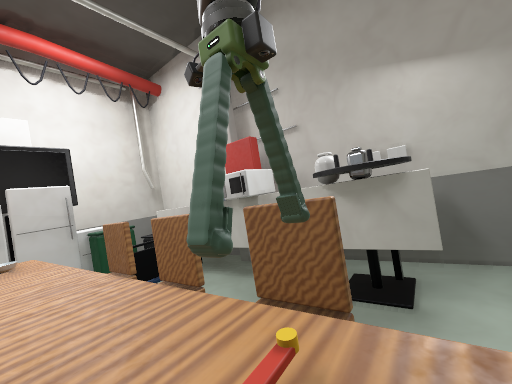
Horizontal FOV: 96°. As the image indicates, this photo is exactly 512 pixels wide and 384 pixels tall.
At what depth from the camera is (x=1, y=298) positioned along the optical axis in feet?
3.110

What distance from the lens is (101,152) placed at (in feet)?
14.678

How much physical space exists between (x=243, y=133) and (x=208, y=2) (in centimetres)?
362.0

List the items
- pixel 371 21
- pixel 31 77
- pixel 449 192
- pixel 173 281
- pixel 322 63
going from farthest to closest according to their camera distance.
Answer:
pixel 31 77 → pixel 322 63 → pixel 371 21 → pixel 449 192 → pixel 173 281

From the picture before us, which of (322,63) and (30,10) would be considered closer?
(322,63)

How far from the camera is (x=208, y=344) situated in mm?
420

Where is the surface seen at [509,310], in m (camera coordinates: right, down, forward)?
(1.659, 0.776, 1.513)

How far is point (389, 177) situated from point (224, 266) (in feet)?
8.606

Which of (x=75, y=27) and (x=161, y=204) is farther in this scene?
(x=161, y=204)

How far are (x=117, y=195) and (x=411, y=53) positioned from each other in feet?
16.789

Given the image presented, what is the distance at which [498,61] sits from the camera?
2.040 meters

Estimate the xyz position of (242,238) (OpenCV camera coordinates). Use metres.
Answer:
(-0.163, 0.561, 2.790)

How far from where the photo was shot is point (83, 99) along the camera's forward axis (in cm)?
435.2

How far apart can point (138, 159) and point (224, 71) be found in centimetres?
545.9

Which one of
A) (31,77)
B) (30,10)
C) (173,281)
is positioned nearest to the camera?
(173,281)

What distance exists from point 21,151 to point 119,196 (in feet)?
6.724

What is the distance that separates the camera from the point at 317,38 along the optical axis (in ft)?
9.679

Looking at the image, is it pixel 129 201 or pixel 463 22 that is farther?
pixel 129 201

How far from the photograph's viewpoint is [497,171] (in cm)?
210.0

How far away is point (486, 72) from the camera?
208.9 centimetres

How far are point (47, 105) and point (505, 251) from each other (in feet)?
21.023

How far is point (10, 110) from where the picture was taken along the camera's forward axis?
355.0 cm

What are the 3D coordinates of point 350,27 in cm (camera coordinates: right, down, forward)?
(110.9, -193.1, 271.4)
